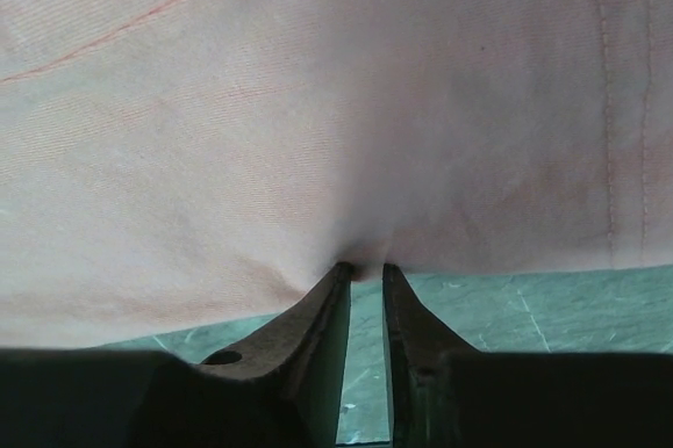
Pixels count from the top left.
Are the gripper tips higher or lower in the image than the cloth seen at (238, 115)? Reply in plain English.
The gripper tips are lower in the image.
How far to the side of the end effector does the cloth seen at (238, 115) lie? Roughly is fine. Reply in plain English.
Roughly 3 centimetres left for the cloth.
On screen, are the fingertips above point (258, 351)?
Yes.
